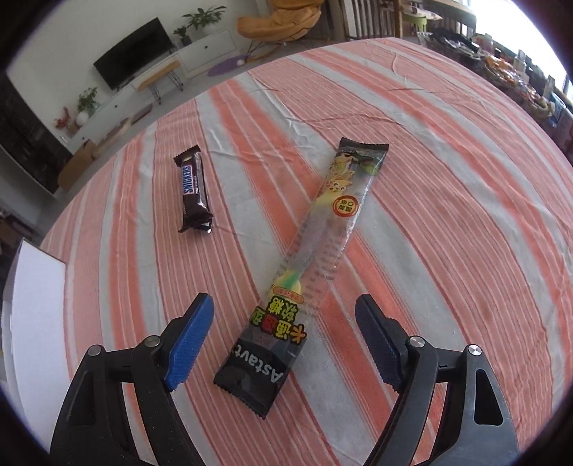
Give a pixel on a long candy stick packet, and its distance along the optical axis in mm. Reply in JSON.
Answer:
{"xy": [315, 258], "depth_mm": 136}

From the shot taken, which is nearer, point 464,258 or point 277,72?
point 464,258

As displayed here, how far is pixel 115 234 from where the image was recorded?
0.217 metres

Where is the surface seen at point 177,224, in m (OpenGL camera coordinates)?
(-0.101, 0.012, -0.193)

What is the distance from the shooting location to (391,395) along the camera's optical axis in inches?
3.80

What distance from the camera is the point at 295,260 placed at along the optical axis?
0.455 feet

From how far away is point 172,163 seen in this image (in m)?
0.241

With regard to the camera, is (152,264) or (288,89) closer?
(152,264)

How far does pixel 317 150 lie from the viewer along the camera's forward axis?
0.189m

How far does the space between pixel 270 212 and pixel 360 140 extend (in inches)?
4.30

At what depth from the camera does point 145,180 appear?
243 mm

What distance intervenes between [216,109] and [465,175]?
0.322 meters

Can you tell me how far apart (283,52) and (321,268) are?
2.195 meters

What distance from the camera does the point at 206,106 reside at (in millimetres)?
291

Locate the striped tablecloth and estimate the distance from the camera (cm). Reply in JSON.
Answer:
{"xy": [448, 215], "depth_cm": 13.4}

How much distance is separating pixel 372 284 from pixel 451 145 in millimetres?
167

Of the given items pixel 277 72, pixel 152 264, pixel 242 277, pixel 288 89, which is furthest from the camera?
pixel 277 72

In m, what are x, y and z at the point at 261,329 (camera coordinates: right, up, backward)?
(-0.013, -0.055, -0.123)

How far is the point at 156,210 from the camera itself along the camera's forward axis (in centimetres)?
21.0
